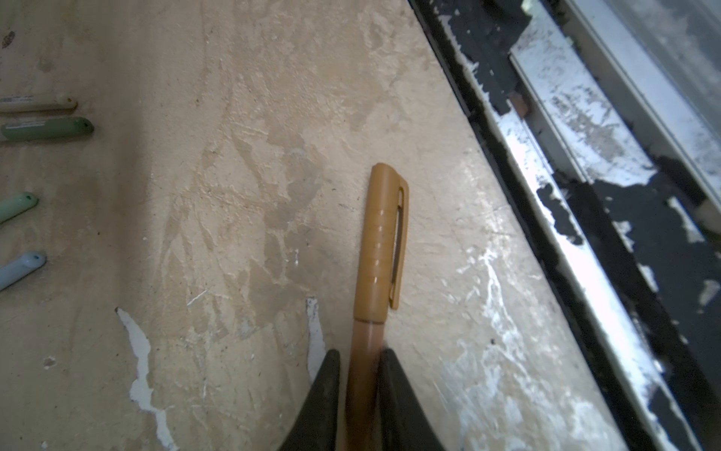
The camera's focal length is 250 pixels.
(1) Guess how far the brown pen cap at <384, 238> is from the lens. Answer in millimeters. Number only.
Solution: 98
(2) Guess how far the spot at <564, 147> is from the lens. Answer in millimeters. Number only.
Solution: 98
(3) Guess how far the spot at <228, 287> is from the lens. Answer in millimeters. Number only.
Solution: 123
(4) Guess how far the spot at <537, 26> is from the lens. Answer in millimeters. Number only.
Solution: 110
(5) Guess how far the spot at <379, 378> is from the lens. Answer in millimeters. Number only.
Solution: 91
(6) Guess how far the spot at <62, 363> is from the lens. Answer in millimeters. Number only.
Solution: 139
